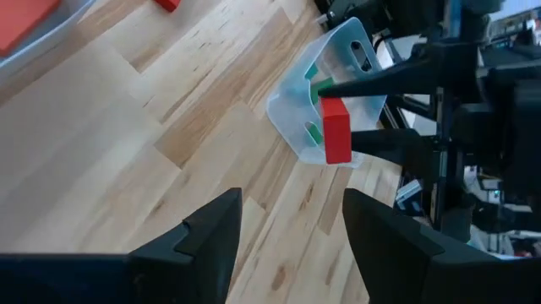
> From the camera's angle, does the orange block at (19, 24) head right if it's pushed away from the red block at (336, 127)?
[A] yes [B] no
[B]
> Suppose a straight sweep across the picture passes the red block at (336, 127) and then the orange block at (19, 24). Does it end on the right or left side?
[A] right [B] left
[B]
